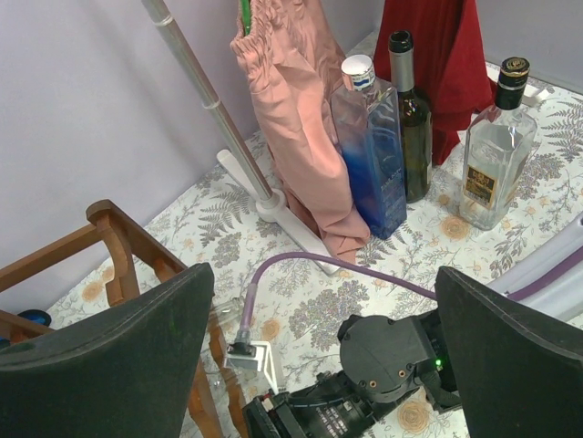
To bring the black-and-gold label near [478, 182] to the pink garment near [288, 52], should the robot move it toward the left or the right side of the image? Left
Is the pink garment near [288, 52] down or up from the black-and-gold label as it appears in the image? Up
